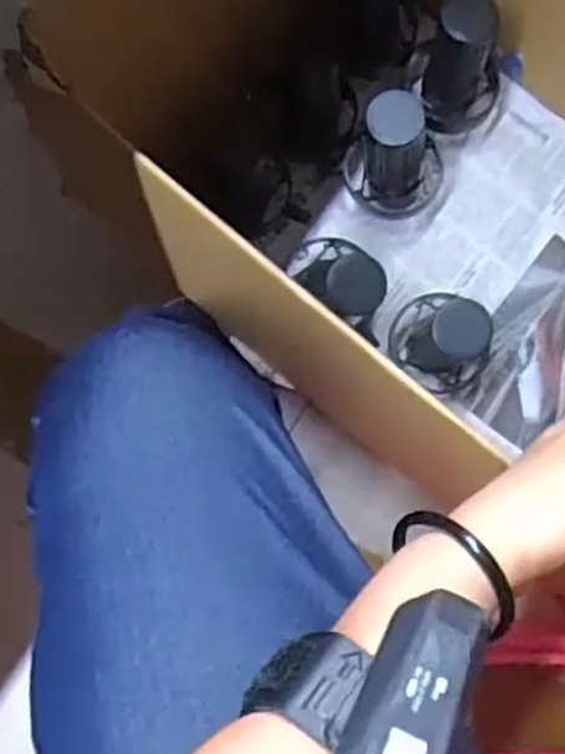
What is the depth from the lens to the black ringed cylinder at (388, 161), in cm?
86.1
